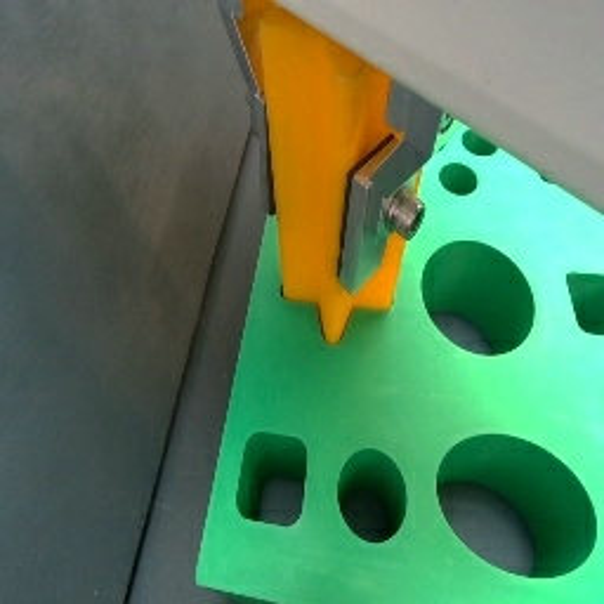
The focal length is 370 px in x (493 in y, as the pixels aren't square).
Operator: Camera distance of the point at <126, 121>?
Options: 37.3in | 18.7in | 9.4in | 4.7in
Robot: 9.4in
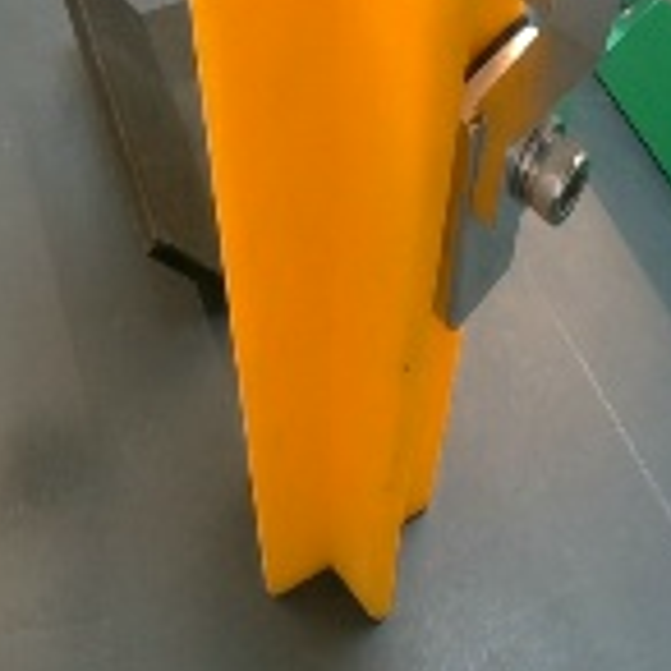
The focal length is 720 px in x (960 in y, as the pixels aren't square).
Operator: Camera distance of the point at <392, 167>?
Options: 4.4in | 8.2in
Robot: 4.4in
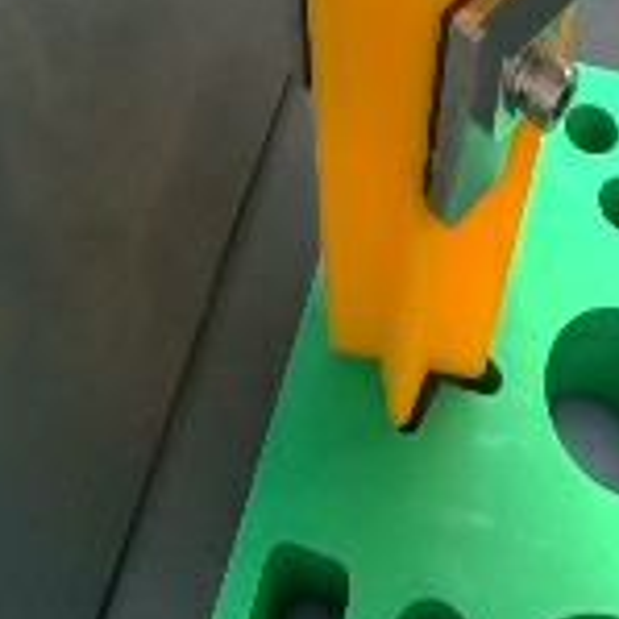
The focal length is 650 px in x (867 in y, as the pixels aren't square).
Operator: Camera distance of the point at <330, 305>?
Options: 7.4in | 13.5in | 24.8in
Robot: 7.4in
